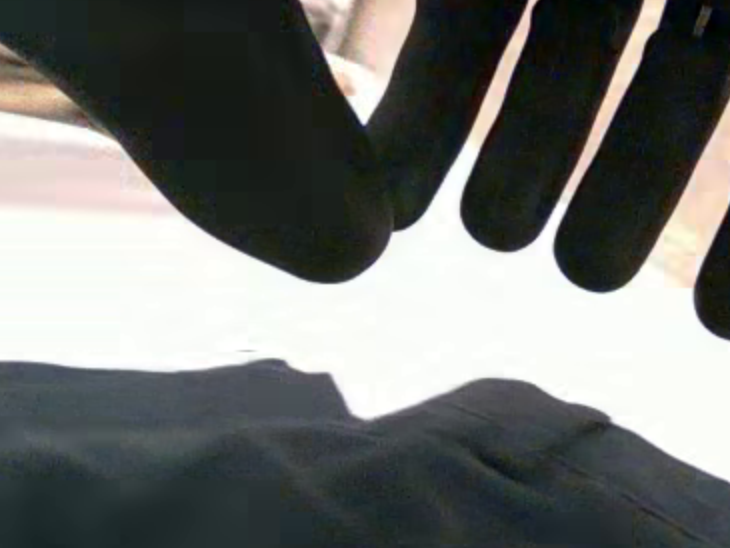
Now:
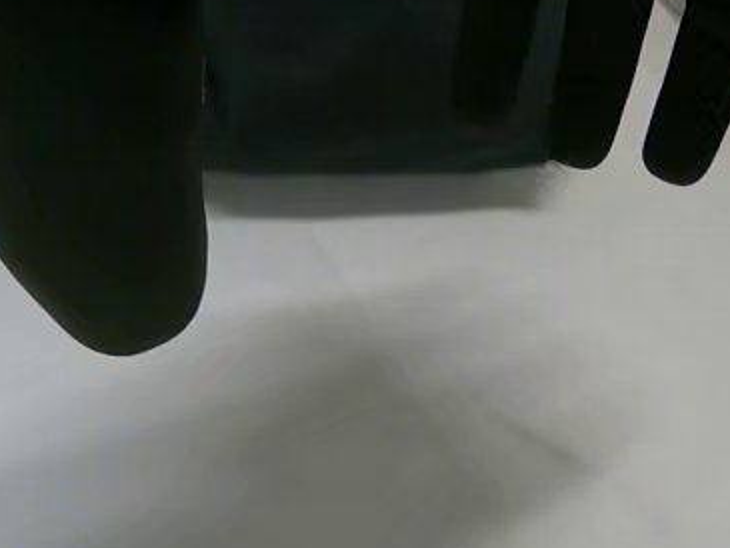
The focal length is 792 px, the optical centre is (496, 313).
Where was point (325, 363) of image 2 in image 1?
out of view
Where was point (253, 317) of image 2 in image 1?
out of view
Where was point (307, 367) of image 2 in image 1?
out of view
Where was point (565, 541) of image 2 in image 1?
out of view
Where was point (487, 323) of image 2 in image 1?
out of view
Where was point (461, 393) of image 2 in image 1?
out of view
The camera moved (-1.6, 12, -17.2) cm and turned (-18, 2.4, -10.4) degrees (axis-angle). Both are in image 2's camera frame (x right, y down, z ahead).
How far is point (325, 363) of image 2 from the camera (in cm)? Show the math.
Match in image 1: out of view, so can't triangulate
Depth: about 23.3 cm
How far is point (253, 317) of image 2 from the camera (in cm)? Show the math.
Match in image 1: out of view, so can't triangulate
Depth: about 22.8 cm
